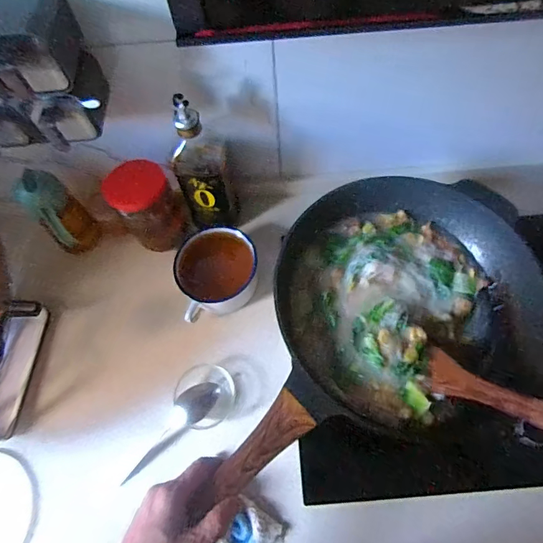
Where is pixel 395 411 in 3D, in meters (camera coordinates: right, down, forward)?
(0.147, 0.160, 0.507)

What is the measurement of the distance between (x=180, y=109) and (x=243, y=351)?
1.300 feet

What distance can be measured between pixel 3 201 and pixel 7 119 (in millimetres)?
137

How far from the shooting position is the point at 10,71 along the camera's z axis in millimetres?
459

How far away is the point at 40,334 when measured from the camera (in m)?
0.704

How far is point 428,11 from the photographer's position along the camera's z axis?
1.383 ft

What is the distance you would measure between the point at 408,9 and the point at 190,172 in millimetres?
385

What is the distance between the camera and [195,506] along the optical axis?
414 mm

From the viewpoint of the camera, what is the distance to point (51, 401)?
2.237 ft

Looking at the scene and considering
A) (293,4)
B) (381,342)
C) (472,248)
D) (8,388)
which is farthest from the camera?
(8,388)

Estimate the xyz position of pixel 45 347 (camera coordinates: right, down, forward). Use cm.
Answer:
(-37.1, 11.9, 70.1)

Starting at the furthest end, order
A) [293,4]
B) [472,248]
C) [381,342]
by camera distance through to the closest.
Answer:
[472,248] > [381,342] > [293,4]

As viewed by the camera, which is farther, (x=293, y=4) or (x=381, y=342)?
(x=381, y=342)

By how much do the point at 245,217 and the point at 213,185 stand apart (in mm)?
104

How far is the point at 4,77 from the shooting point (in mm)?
456

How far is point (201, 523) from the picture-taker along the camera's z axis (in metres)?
0.405

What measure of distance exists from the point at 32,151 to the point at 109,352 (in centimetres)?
34.6

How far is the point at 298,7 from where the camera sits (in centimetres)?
41.5

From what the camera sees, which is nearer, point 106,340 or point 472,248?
point 472,248

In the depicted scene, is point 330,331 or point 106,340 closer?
point 330,331

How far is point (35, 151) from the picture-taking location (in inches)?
22.11

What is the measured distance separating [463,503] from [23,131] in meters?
0.772

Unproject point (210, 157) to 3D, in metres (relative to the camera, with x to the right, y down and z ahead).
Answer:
(-0.097, -0.186, 0.631)
